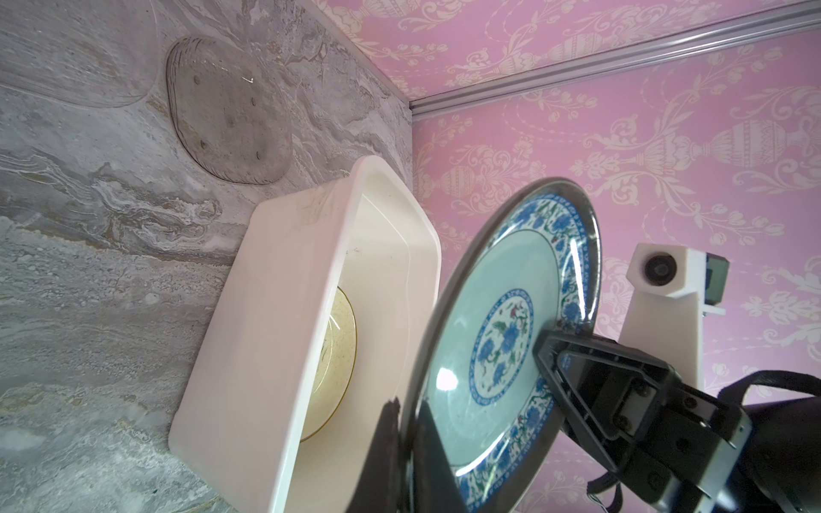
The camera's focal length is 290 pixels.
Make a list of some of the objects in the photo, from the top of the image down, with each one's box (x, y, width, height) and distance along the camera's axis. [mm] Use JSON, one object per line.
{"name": "clear glass plate", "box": [166, 37, 126, 147], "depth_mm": 343}
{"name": "white plastic bin", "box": [169, 156, 272, 357], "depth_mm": 231}
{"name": "yellow plate", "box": [301, 288, 56, 153], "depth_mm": 396}

